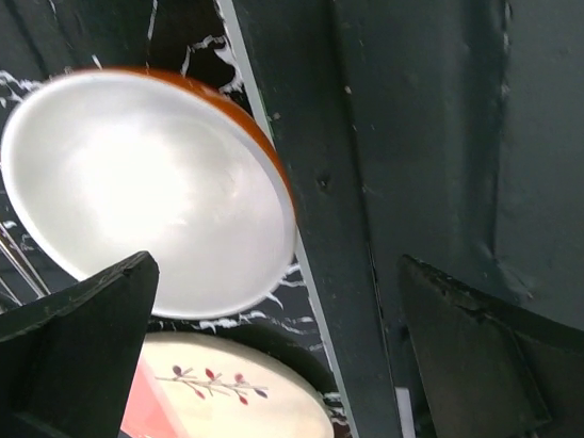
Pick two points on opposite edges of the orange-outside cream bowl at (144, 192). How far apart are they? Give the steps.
Real size ≈ 11.3 cm
Edges: (6, 122), (293, 252)
Apparent size = sqrt((293 - 6)^2 + (252 - 122)^2) = 315 px
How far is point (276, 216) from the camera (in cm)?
15.6
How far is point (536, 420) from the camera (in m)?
0.070
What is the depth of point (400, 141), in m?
0.184
